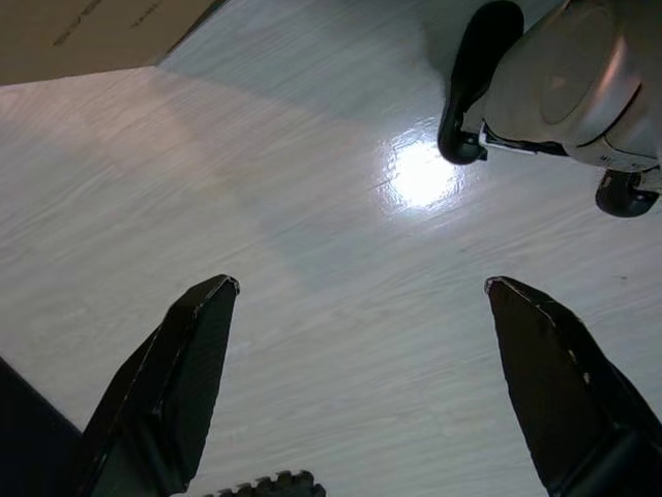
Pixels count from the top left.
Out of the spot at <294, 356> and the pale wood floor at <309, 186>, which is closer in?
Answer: The pale wood floor at <309, 186>.
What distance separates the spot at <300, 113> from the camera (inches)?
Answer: 22.1 inches.
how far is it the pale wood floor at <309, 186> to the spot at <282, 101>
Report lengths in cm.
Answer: 12.1 centimetres.
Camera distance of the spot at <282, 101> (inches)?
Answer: 21.9 inches.
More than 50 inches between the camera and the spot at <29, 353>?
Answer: Nope.
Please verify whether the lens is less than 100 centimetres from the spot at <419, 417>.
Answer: Yep.
